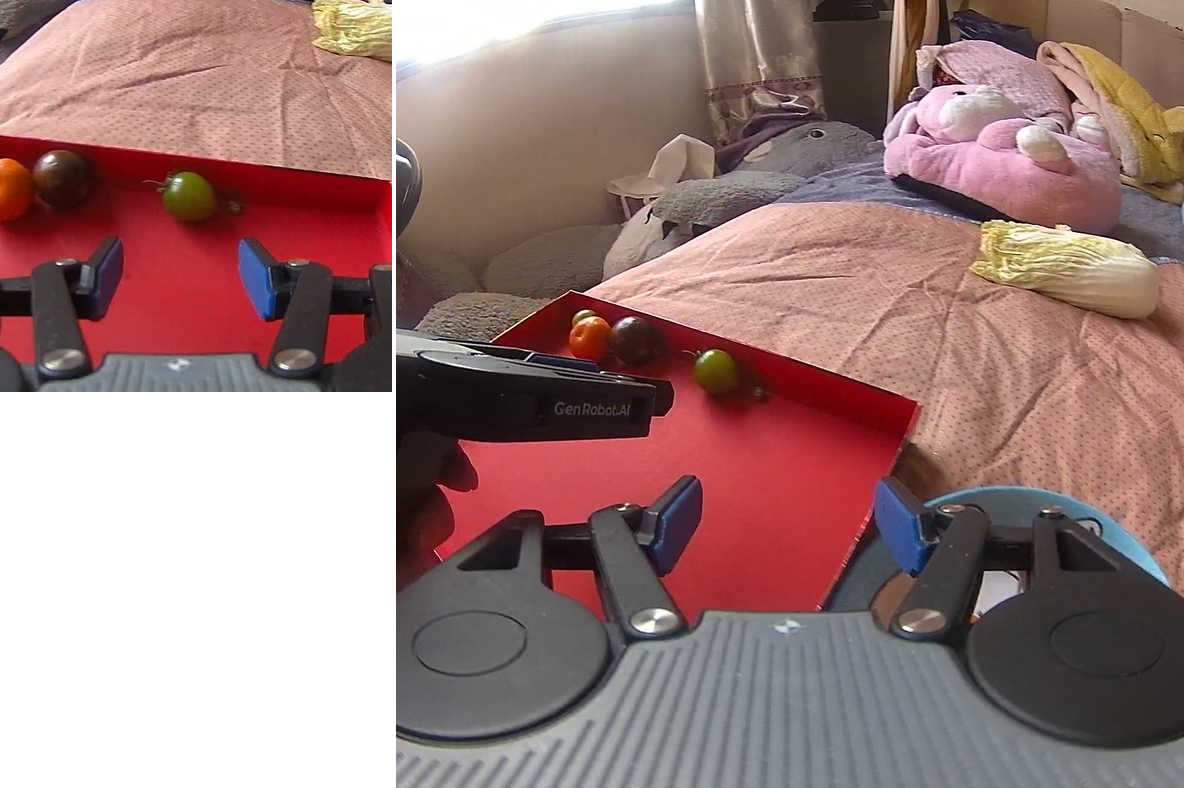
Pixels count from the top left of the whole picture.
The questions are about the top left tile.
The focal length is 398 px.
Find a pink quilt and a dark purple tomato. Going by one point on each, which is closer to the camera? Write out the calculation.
Pink quilt: pixel (228, 77), depth ≈ 38.4 cm
Dark purple tomato: pixel (63, 179), depth ≈ 23.7 cm
Depths: 23.7 < 38.4
Answer: dark purple tomato
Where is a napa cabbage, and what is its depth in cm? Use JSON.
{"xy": [388, 37], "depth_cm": 42.2}
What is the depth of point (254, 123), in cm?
33.9
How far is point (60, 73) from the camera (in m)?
0.367
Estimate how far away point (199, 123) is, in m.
0.337
